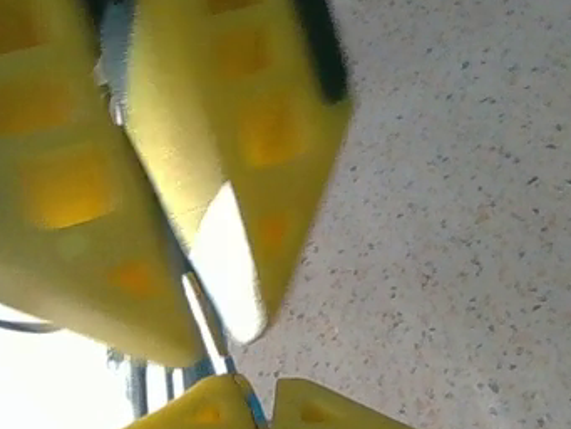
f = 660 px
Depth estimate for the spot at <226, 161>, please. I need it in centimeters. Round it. 9 centimetres
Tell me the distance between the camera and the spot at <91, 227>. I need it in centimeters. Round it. 9 centimetres
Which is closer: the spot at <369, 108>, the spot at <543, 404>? the spot at <543, 404>
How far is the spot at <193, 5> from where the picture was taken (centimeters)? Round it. 9 centimetres
